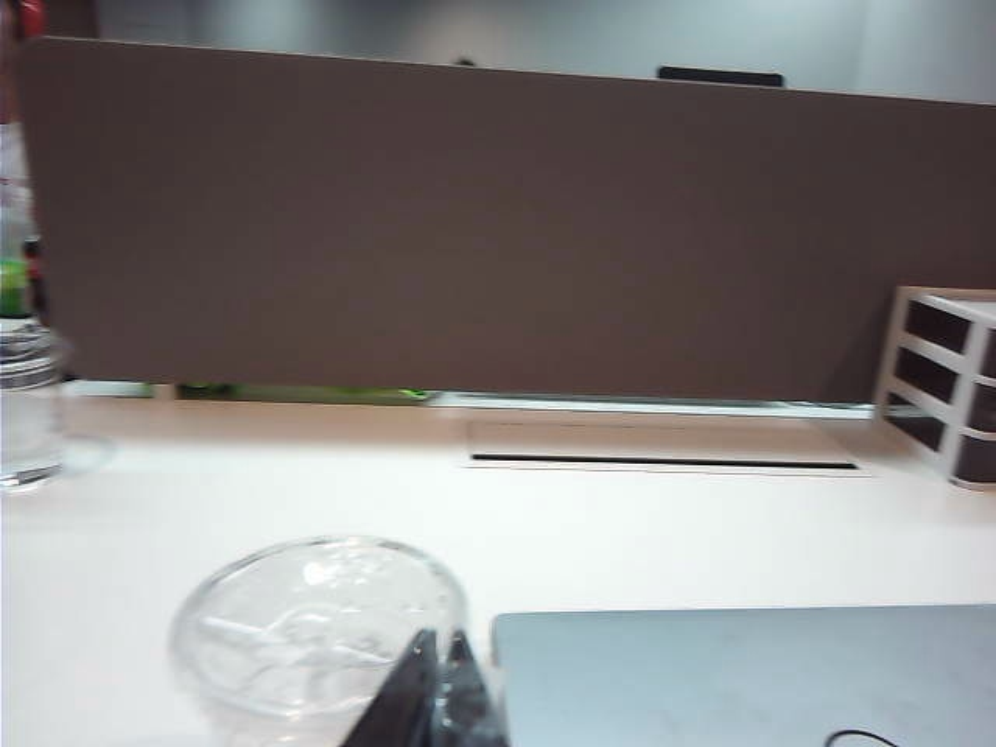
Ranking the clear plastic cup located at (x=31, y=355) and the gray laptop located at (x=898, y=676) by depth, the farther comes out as the clear plastic cup.
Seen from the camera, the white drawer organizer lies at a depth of 0.69m.
